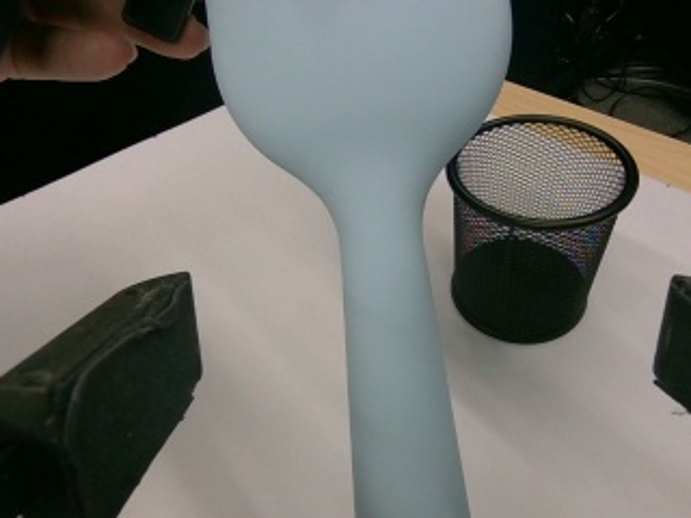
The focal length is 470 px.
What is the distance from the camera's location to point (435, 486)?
0.346ft

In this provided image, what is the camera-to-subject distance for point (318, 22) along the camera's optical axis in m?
0.10

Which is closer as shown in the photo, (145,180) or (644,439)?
(644,439)

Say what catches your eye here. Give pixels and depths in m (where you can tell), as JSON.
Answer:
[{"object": "black mesh cup", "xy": [538, 236]}, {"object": "handle", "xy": [396, 324], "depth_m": 0.112}]

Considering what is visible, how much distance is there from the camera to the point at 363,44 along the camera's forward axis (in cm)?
10.1

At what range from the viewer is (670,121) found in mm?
1442

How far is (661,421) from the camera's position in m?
0.22

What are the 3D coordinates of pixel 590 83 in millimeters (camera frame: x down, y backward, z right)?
(-657, -1673, 914)

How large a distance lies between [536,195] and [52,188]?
41.7 centimetres

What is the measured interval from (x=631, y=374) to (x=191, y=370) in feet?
0.80

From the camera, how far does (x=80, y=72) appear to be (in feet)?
0.58

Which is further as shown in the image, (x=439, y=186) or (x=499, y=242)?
(x=439, y=186)

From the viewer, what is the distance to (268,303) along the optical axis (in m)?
0.32

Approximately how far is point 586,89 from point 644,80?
21.5cm

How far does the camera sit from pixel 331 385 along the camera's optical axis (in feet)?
0.87

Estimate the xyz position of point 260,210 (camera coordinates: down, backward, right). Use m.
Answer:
(-0.039, -0.386, -0.068)

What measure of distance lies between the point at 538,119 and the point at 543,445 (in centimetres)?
17.1
